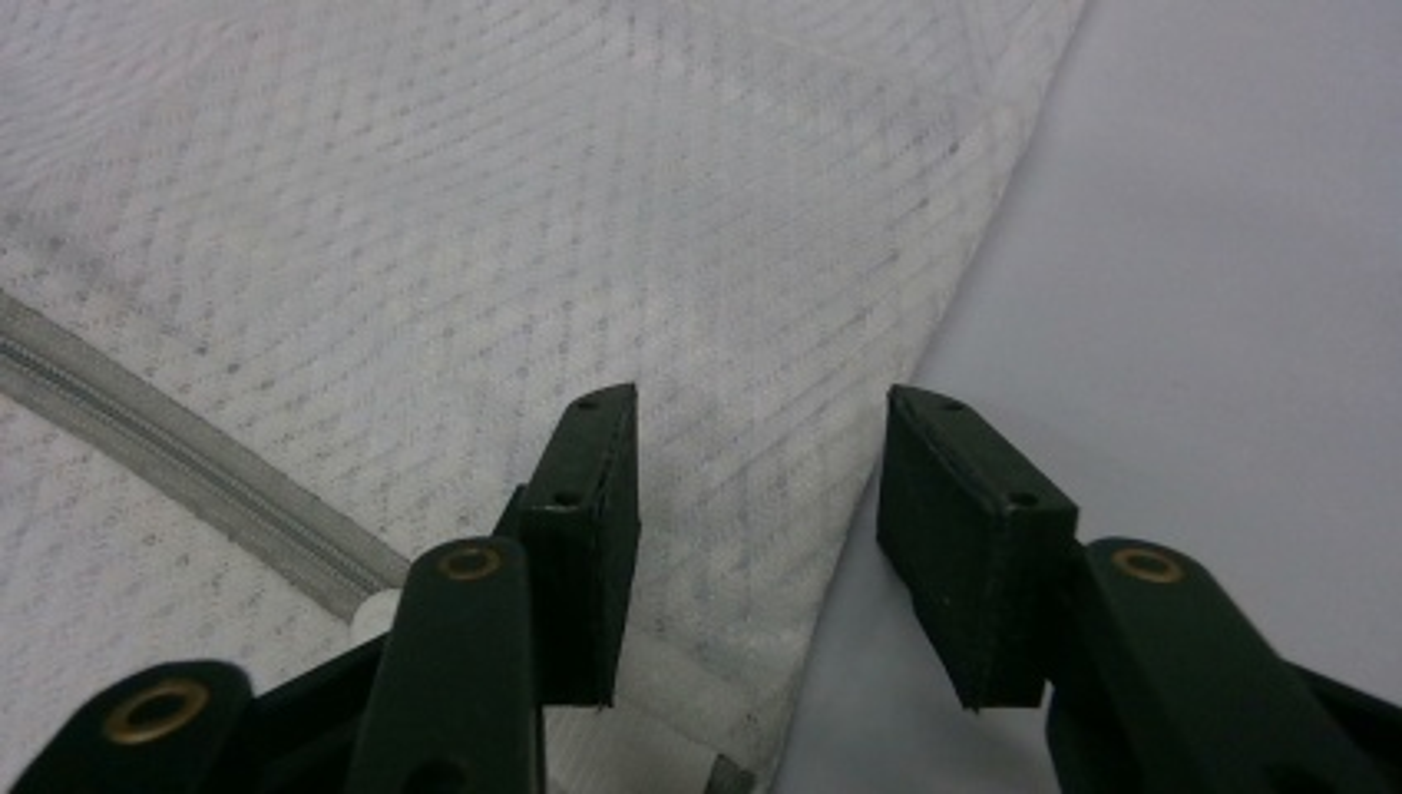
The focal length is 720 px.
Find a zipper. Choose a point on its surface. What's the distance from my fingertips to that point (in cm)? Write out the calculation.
Where the fingertips would meet: at (756, 438), depth ≈ 11.2 cm
Zipper: at (166, 438), depth ≈ 12.6 cm
Forward = object depth − fingertip depth = 12.6 − 11.2 = 1.4 cm
Right of the fingertips ≈ -10.3 cm
Down from the fingertips ≈ 0.1 cm
Straight-line distance = √(forward² + right² + down²) = √(1.4² + (-10.3)² + 0.1²) = 10.4 cm
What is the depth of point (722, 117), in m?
0.144
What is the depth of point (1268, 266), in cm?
12.8
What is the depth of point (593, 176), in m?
0.140
